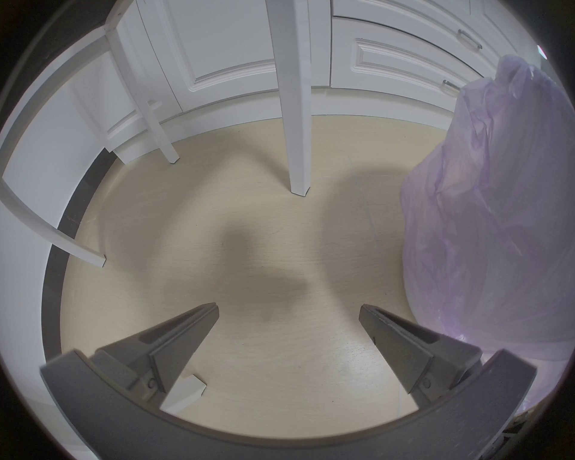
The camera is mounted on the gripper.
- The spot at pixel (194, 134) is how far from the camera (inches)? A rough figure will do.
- Roughly 16 in.
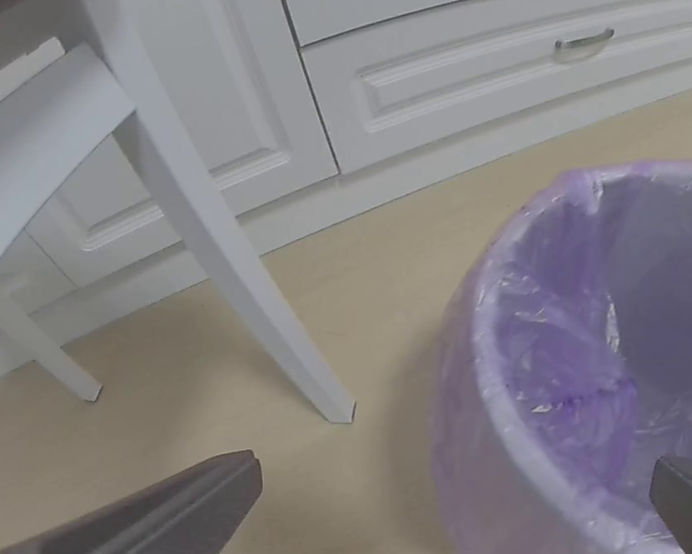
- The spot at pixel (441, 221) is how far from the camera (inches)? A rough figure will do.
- Roughly 23 in.
